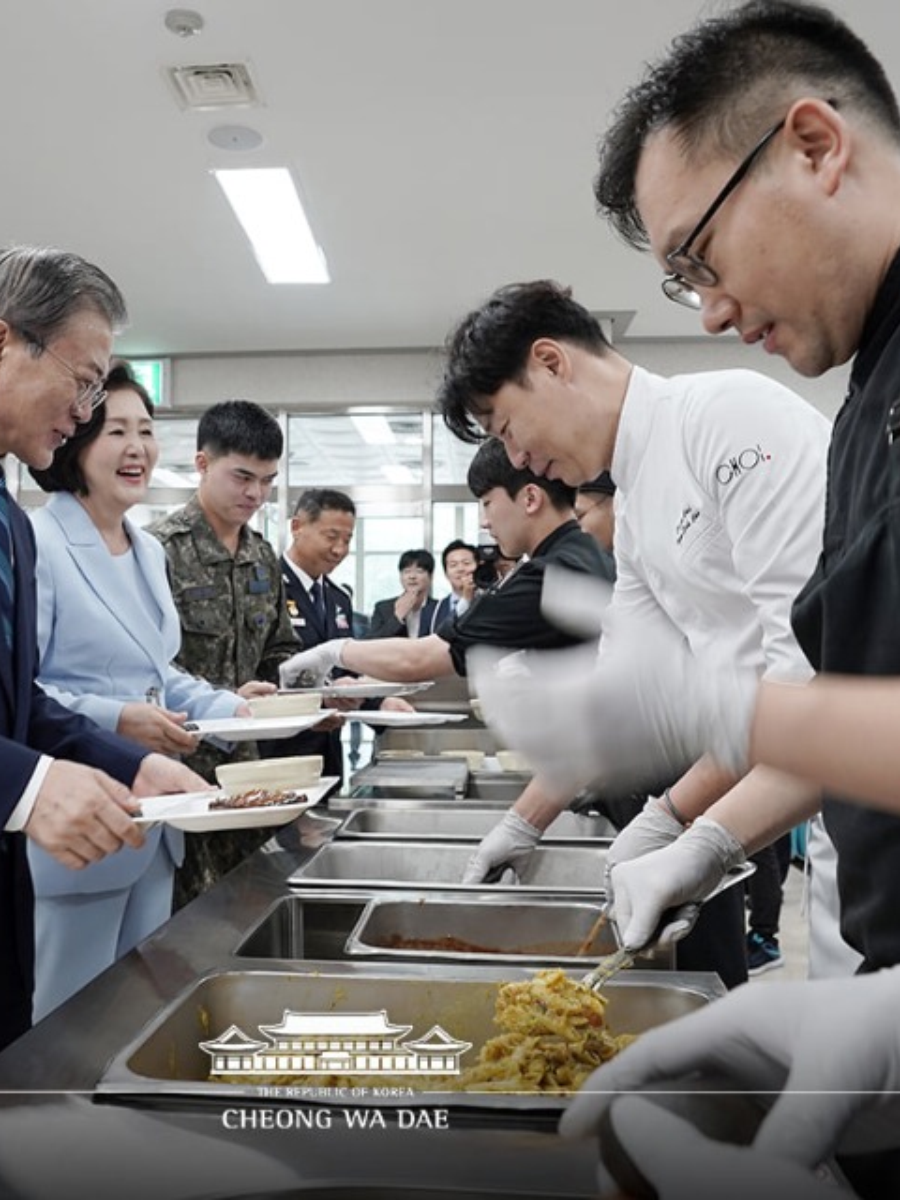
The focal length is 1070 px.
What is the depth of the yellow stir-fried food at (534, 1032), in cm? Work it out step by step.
Edges: (459, 1084), (630, 1038)
Physical size ≈ 15.3 cm
Size in pixels = sqrt((630 - 459)^2 + (1084 - 1038)^2) = 177 px
Distance = focal length * physical size / size in pixels = 1070 * 15.3 / 177 = 92.5 cm
